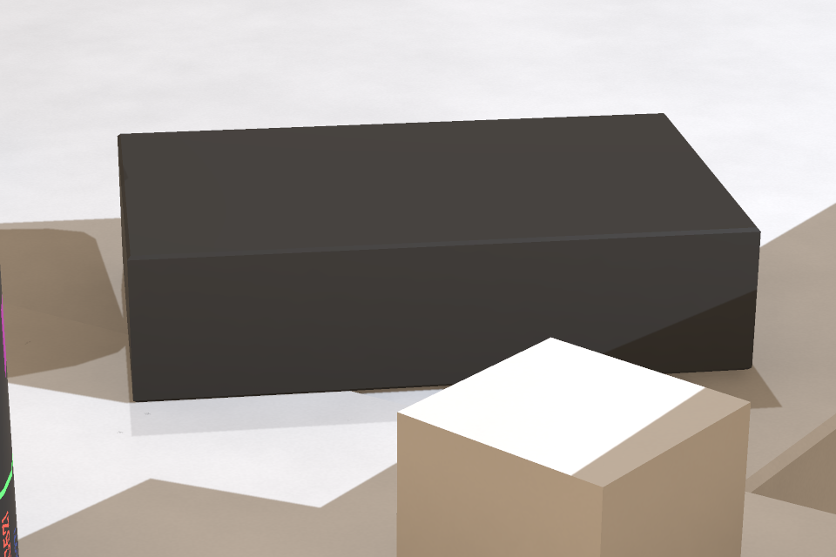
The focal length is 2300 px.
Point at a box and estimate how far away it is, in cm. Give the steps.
Position in the image: (425, 253)
Edges: (123, 268), (759, 240)
Size in pixels = sqrt((759 - 123)**2 + (268 - 240)**2) = 637 px
True size ~ 14.5 cm
Depth = focal length * true size / size in pixels = 2300 * 14.5 / 637 = 52.4 cm
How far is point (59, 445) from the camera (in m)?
0.501
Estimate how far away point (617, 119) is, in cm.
60.4
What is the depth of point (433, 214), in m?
0.535
